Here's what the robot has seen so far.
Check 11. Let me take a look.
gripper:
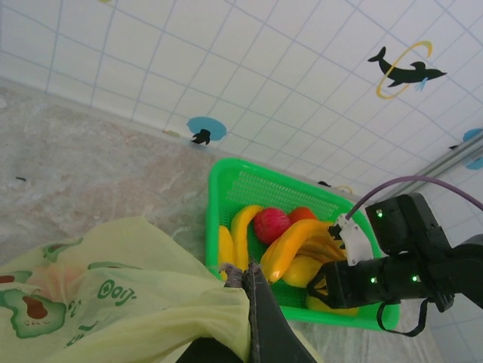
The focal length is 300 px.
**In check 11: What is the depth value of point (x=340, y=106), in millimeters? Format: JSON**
{"result_mm": 644}

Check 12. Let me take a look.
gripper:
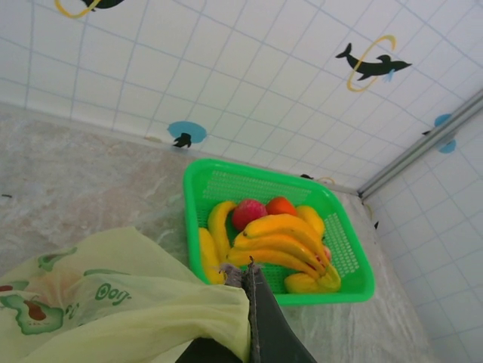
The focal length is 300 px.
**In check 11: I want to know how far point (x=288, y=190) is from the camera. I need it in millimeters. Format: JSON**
{"result_mm": 581}

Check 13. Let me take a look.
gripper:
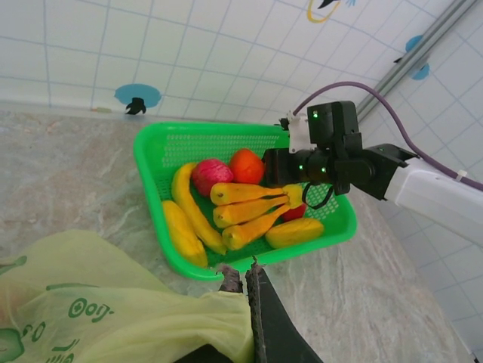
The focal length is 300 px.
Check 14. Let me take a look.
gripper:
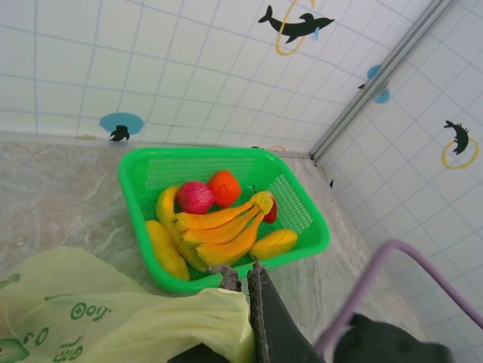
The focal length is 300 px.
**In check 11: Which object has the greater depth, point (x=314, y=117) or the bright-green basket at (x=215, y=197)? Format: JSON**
{"result": "point (x=314, y=117)"}

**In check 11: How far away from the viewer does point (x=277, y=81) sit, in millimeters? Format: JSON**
{"result_mm": 580}

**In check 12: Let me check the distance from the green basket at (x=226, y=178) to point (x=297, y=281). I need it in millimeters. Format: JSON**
{"result_mm": 234}

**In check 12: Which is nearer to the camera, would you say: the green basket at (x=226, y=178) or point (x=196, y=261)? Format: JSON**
{"result": "point (x=196, y=261)"}

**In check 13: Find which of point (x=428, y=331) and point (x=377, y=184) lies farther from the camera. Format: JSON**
{"result": "point (x=428, y=331)"}

